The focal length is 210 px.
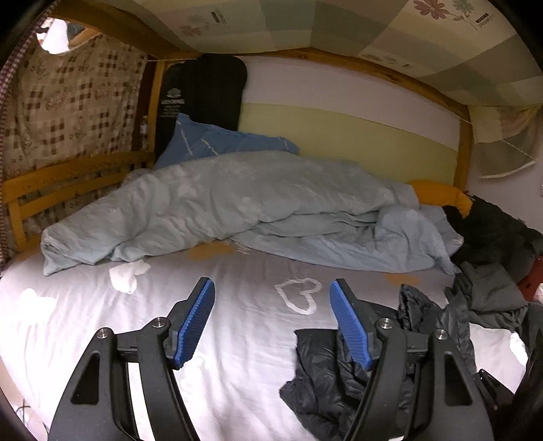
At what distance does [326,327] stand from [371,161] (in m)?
0.96

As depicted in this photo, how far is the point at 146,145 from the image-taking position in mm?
995

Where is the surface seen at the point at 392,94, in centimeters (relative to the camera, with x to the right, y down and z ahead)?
(69.9, -75.8, 86.1)

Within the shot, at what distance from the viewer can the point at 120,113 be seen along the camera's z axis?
0.71 metres

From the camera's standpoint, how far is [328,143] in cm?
100.2

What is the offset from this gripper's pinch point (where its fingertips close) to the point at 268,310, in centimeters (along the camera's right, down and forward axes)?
(-0.2, 13.2, 26.0)

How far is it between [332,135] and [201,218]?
0.80 metres

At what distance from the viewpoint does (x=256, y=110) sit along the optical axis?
0.97m

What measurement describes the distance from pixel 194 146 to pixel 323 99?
2.307 ft

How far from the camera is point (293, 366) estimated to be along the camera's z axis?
269 millimetres

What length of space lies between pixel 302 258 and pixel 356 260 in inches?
6.38

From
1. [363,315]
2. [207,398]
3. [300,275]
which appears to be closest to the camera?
[363,315]

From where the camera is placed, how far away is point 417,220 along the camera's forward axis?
0.63m

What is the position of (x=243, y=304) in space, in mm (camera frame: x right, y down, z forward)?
(-53, 156, 396)

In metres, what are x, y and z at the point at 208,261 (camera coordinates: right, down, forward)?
(-0.160, 0.090, 0.525)

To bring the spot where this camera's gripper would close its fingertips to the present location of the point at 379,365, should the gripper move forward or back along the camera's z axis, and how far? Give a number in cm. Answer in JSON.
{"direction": "back", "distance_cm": 8.1}

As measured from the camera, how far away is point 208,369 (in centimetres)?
24.1

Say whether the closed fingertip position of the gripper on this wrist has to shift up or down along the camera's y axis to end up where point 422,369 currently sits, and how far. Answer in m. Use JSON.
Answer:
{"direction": "down", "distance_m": 0.025}

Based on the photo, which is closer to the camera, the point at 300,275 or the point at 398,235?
the point at 300,275

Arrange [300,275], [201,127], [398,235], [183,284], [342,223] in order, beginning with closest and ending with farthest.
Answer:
[183,284] → [300,275] → [398,235] → [342,223] → [201,127]

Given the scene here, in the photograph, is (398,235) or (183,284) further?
(398,235)

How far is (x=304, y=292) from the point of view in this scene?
46.4cm

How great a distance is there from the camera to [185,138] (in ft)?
3.04

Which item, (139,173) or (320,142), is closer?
(139,173)

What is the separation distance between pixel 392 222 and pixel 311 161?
0.42 meters

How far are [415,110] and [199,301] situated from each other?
1.39 metres

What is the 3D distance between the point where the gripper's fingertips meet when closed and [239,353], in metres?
0.23
